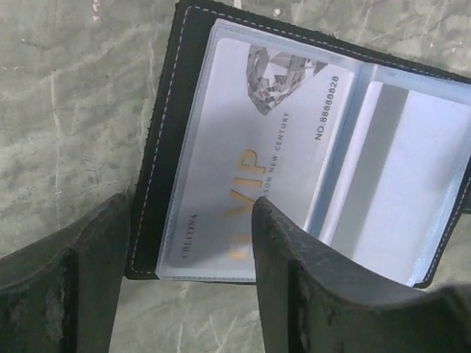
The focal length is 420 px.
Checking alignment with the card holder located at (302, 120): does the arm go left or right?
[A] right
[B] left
A
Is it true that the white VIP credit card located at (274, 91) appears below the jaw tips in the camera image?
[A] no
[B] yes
A
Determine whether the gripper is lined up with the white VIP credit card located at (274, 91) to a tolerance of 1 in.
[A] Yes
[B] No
B
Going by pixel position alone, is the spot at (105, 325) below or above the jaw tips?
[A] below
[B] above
A
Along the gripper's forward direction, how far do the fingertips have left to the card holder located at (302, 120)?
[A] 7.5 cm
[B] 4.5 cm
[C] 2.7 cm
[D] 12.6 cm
C
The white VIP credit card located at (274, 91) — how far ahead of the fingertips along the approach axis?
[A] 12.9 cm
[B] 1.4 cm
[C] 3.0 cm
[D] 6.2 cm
C
